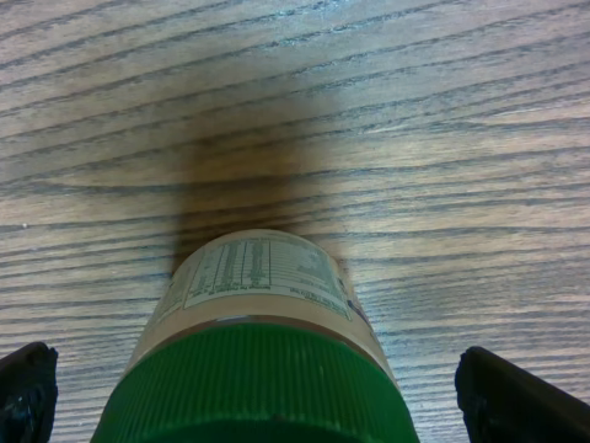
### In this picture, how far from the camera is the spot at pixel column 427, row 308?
14.8 centimetres

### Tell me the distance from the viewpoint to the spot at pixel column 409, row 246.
14.1 centimetres

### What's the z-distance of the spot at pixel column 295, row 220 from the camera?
13.5 centimetres

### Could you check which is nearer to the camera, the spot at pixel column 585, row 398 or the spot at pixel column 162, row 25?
the spot at pixel column 162, row 25

